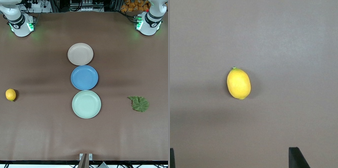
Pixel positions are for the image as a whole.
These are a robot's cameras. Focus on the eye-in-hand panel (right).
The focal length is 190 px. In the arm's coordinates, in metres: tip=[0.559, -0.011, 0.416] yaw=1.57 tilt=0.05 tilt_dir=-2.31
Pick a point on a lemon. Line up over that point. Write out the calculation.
Lemon: pixel (239, 84)
Spot straight below the gripper: (245, 90)
Offset right in the picture ≈ -0.015 m
Offset up in the picture ≈ 0.018 m
Picture right, in the arm's axes = (cos(yaw), sin(yaw)) = (cos(1.57), sin(1.57)) = (0.001, 1.000)
Picture up, in the arm's axes = (-sin(yaw), cos(yaw)) = (-1.000, 0.001)
Move = offset right * picture right + offset up * picture up = -0.015 * (0.001, 1.000) + 0.018 * (-1.000, 0.001) = (-0.018, -0.015) m
Goal = tip + move = (0.559, -0.011) + (-0.018, -0.015) = (0.541, -0.026) m
Length of the move = sqrt((-0.018)^2 + (-0.015)^2) = 0.023 m
Lined up to begin with (within 0.02 m)? 0.023 >= 0.02, so no
